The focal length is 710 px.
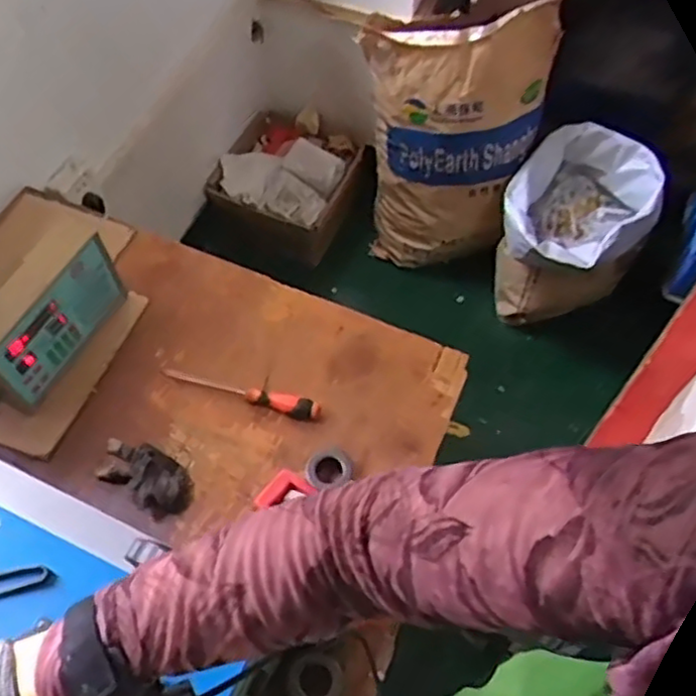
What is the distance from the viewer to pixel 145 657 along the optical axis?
397mm

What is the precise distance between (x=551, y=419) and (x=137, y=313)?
1038 mm

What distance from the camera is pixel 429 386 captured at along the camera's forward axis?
1.006 meters

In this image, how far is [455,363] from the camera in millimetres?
1005

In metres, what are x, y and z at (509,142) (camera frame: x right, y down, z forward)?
(0.354, -0.449, 1.547)

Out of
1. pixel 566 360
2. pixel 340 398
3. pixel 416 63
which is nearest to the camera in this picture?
pixel 340 398

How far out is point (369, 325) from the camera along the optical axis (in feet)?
3.359

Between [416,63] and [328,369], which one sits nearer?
[328,369]

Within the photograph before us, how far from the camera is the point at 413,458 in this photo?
962mm

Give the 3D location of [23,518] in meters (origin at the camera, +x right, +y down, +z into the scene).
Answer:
(-0.310, 0.163, 0.677)

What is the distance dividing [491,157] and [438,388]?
2.444 ft

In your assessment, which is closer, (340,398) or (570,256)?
(340,398)

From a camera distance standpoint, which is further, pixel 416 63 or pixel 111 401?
pixel 416 63

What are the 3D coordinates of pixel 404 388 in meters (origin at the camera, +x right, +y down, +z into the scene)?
(0.080, 0.057, 0.990)

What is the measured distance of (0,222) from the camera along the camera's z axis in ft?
3.675

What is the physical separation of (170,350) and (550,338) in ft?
3.402

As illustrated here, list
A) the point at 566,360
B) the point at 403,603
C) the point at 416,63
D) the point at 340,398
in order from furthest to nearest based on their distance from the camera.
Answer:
1. the point at 566,360
2. the point at 416,63
3. the point at 340,398
4. the point at 403,603

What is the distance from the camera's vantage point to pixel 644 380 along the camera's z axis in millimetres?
968

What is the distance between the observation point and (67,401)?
0.965 meters

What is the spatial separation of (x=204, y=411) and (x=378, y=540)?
635mm

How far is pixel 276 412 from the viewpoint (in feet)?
3.173

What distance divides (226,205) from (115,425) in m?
0.866

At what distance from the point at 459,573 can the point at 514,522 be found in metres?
0.041
